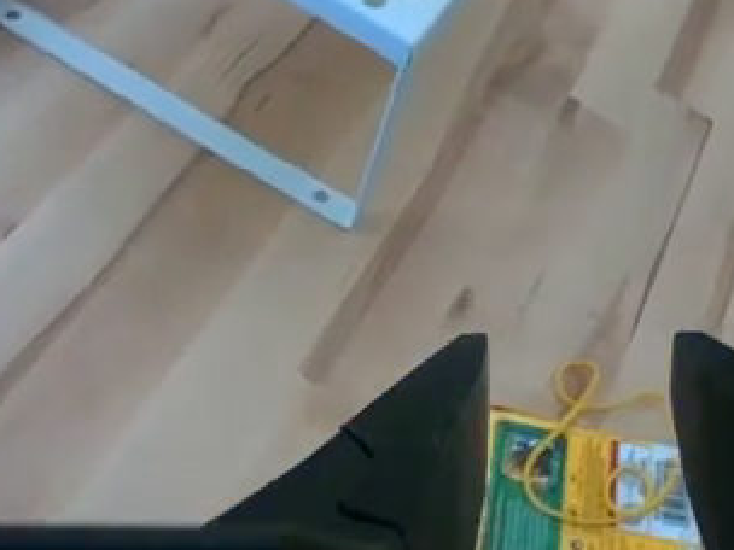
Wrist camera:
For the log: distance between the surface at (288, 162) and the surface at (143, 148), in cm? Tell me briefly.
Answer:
roughly 6.5 centimetres
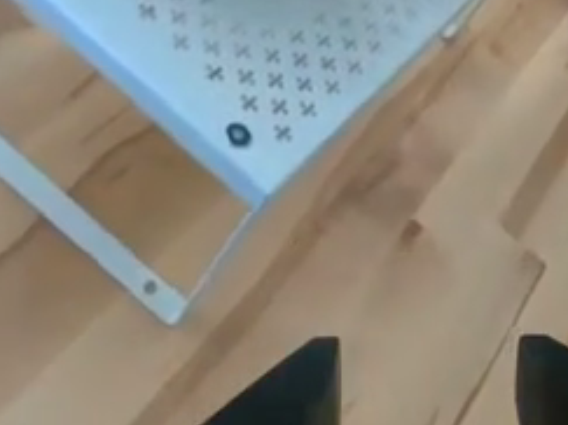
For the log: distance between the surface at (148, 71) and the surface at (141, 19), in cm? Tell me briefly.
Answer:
roughly 2.2 centimetres
